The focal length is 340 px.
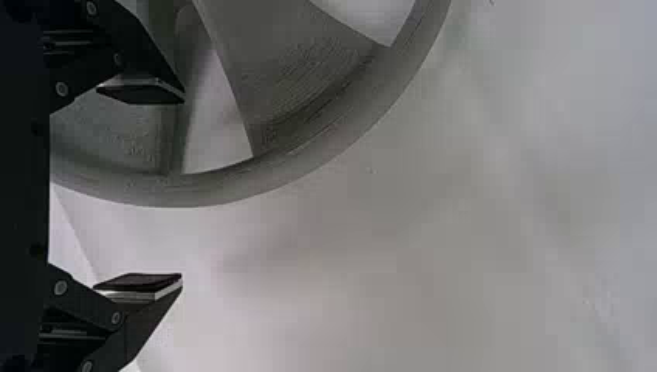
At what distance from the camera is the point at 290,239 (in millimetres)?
197

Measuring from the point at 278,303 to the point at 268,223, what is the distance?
0.047 metres

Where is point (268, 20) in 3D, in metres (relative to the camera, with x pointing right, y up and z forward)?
(-0.033, 0.091, 0.180)

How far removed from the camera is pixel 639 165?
0.175 meters

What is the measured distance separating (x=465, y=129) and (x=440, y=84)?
0.029 m

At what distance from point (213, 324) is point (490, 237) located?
170mm

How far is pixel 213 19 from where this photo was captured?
180 millimetres

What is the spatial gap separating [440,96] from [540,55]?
58 millimetres

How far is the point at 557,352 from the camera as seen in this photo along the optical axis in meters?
0.177

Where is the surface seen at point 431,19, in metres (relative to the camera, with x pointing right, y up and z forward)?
(0.047, 0.080, 0.156)

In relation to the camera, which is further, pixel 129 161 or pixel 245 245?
pixel 245 245

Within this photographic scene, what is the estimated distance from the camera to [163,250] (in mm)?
207

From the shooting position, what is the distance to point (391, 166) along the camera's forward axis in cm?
19.1

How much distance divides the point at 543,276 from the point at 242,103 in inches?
7.40

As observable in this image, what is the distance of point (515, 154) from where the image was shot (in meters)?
0.183

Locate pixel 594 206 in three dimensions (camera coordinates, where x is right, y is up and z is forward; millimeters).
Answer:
(141, -10, 177)

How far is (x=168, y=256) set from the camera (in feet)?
0.678

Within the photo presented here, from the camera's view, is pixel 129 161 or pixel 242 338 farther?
pixel 242 338

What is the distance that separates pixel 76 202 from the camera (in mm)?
216

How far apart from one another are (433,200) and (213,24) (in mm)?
155
